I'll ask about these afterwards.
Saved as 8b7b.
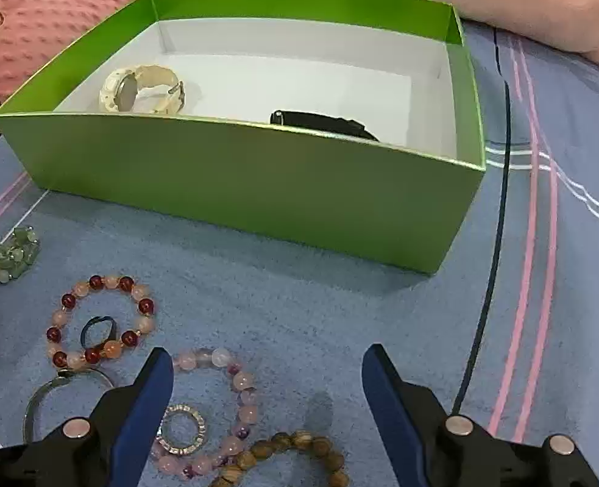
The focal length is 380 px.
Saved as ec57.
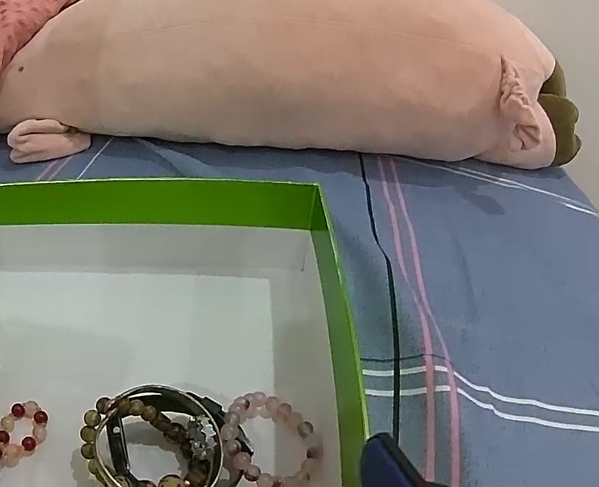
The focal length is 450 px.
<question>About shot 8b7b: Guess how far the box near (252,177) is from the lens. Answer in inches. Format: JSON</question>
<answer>{"answer_in": 6.3}</answer>
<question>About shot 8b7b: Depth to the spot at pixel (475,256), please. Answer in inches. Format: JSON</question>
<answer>{"answer_in": 7.4}</answer>
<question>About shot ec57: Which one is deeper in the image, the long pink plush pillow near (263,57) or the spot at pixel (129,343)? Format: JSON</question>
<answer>{"answer": "long pink plush pillow near (263,57)"}</answer>
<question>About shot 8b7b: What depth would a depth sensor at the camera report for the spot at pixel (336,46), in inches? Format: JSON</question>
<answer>{"answer_in": 11.4}</answer>
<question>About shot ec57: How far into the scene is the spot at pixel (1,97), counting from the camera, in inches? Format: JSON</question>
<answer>{"answer_in": 16.1}</answer>
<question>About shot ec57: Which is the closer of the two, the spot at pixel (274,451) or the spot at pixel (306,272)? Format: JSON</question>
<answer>{"answer": "spot at pixel (274,451)"}</answer>
